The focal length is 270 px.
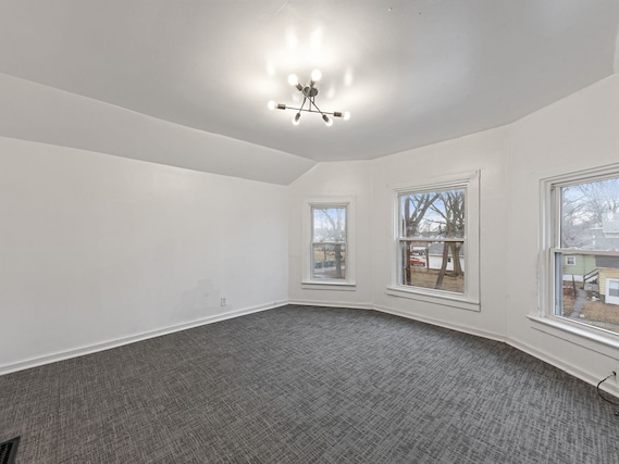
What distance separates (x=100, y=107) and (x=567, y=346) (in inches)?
187

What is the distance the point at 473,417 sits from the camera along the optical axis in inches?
74.0

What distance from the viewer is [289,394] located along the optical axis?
2.13 meters

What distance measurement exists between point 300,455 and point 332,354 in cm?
128

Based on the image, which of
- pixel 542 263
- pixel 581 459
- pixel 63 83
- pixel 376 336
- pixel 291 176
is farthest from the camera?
pixel 291 176

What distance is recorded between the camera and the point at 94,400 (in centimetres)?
203

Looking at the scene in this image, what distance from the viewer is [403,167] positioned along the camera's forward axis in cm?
405

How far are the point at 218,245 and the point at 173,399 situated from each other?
7.15 feet

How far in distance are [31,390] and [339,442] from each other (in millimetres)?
2481

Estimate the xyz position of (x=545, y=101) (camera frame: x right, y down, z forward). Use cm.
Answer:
(218, -120, 253)

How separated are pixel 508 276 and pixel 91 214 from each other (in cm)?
463

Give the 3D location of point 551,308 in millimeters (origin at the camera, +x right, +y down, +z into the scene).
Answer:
(2399, 759, 2725)

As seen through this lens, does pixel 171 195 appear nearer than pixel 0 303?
No

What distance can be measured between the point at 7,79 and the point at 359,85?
2.69 metres

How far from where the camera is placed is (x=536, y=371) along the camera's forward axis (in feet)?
8.13

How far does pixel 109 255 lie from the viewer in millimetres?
2985

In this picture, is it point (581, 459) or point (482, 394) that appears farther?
point (482, 394)

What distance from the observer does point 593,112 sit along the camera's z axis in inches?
89.5

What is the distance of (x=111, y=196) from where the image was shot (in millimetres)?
2999

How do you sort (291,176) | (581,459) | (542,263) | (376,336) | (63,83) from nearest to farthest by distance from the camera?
(581,459) → (63,83) → (542,263) → (376,336) → (291,176)

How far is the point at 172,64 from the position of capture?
1869 mm

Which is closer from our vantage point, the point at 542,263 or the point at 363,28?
the point at 363,28

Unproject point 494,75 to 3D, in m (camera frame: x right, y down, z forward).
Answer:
(1.40, -1.19, 2.07)
